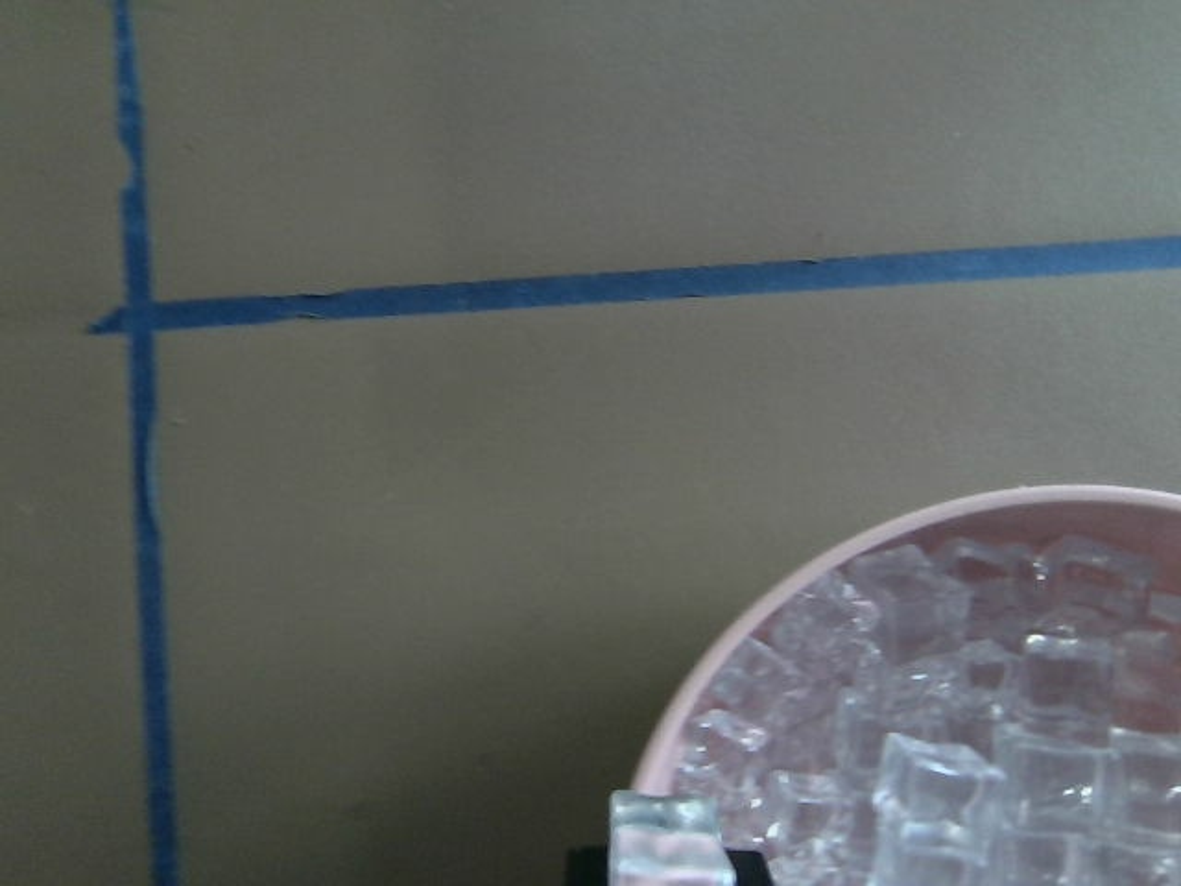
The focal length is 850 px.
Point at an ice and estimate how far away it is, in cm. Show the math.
Pixel: (667, 840)
Opposite edges: (611, 838), (718, 838)
Size in the image = 718 - 611 = 107 px
Real size ~ 1.8 cm
Depth = focal length * real size / size in the image = 850 * 1.8 / 107 = 14.3 cm
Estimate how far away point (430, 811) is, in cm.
28.8
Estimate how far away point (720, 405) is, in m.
0.282
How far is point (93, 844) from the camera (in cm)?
29.9
